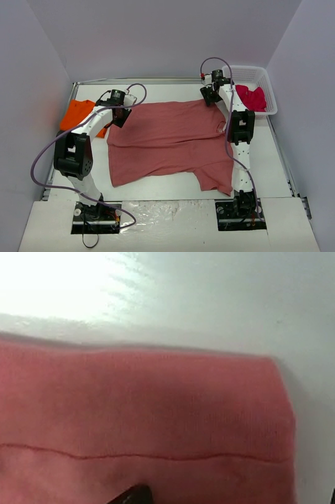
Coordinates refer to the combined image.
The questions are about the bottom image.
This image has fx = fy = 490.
So how far away from us is the surface at (255, 385) in this picture? Roughly is fine. Don't use digits.
fourteen centimetres
i need the depth for the surface at (156, 290)
Roughly is fine. Don't use digits.
fourteen centimetres
What's the distance from my viewpoint to the surface at (98, 351)? Roughly is fine. Don't use digits.
fourteen centimetres
The surface at (170, 398) from the surface at (156, 290), distance? Roughly is fine. Don't use digits.
three centimetres
